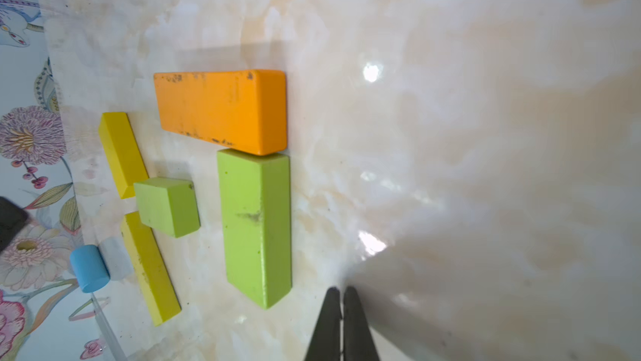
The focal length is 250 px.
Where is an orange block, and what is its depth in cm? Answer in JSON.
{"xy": [226, 109], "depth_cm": 9.7}
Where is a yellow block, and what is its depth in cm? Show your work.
Location: (163, 305)
Endpoints: (129, 213), (168, 319)
Apparent size = √((168 - 129)² + (319 - 213)²) = 113 px
Real size ≈ 8.9 cm
Depth = focal length × real size / apparent size = 250 × 8.9 / 113 = 19.7 cm
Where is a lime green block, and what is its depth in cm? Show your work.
Location: (254, 177)
Endpoints: (253, 155), (256, 302)
Apparent size = √((256 - 253)² + (302 - 155)²) = 147 px
Real size ≈ 5.9 cm
Depth = focal length × real size / apparent size = 250 × 5.9 / 147 = 10.0 cm
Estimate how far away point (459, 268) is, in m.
0.07
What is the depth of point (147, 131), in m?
0.19
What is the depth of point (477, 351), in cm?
7.2
